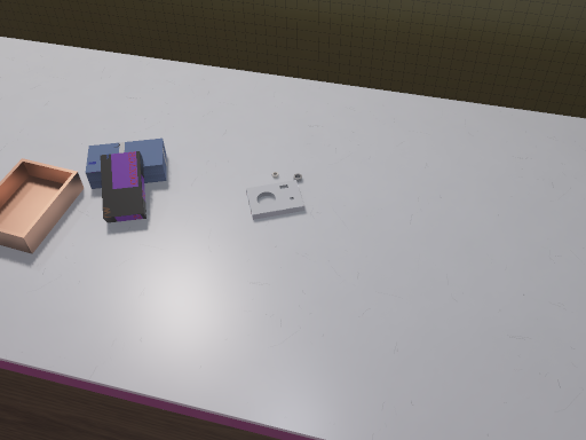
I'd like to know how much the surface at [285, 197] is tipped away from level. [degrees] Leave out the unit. 1
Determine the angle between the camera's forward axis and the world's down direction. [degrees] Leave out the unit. 42
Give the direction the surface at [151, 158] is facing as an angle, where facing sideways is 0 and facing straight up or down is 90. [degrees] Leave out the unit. 90
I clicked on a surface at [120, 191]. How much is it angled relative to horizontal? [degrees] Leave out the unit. 25
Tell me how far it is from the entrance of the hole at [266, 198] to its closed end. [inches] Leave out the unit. 0.4
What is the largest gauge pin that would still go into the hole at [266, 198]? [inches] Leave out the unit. 1.2
